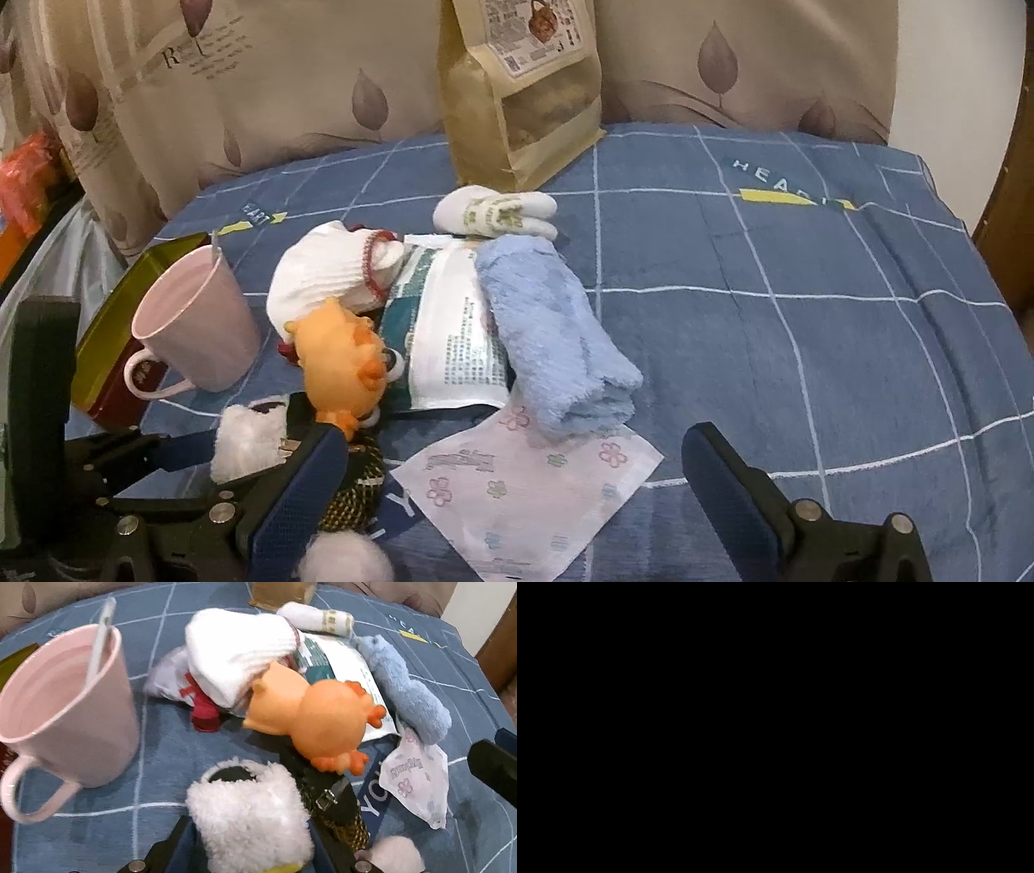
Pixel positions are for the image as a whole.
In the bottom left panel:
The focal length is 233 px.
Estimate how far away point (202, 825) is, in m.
0.104
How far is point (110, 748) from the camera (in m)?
0.119
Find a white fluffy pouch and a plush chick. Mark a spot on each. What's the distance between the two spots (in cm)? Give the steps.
White fluffy pouch: pixel (249, 822), depth ~ 10.1 cm
Plush chick: pixel (311, 719), depth ~ 12.0 cm
Difference across the image ~ 5.9 cm
Depth difference = 12.0 - 10.1 = 1.9 cm
Straight-line distance = sqrt(difference across the image**2 + depth difference**2) = sqrt(5.9**2 + 1.9**2) = 6.2 cm
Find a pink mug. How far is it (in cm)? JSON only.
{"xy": [67, 715], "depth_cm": 7.8}
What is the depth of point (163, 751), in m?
0.155
